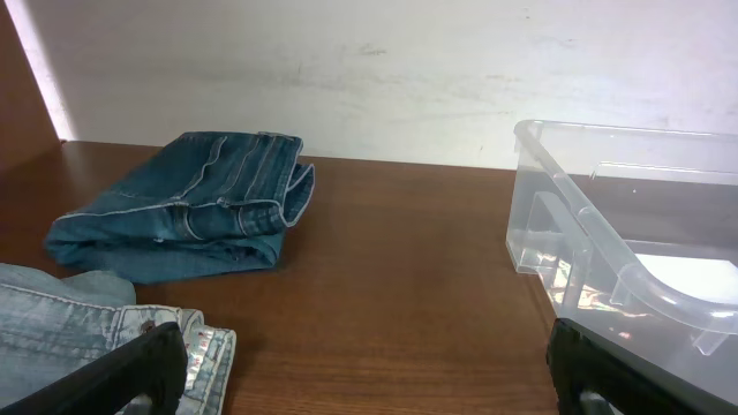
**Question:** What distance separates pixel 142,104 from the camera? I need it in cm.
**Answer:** That's 61.0 cm.

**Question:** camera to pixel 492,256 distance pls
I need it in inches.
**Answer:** It's roughly 16.2 in from the lens.

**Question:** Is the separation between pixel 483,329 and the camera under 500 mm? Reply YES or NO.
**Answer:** YES

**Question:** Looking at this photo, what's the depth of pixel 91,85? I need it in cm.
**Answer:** Approximately 60.1 cm.

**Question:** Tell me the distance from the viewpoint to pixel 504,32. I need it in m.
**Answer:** Somewhere near 0.520 m.

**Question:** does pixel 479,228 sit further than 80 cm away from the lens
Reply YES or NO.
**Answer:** NO

